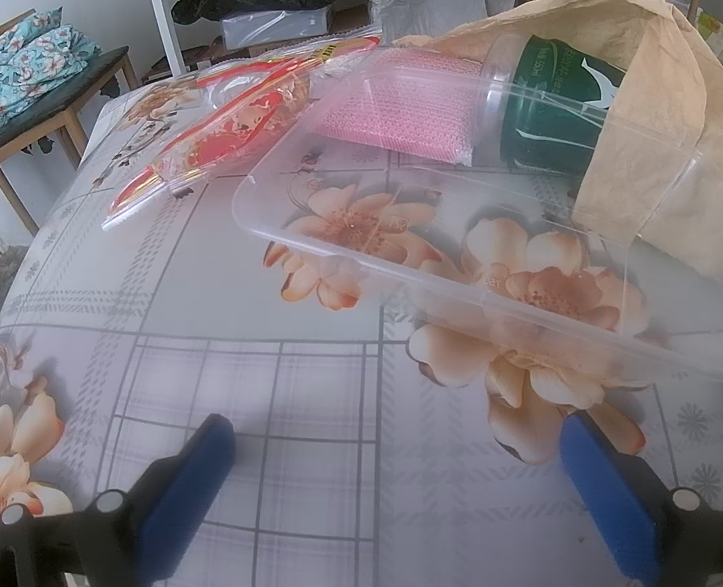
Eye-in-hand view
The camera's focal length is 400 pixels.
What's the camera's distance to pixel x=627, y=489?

2.4 inches

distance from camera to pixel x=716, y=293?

5.3 inches

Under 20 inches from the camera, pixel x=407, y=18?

no

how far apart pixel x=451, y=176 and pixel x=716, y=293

5.7 inches

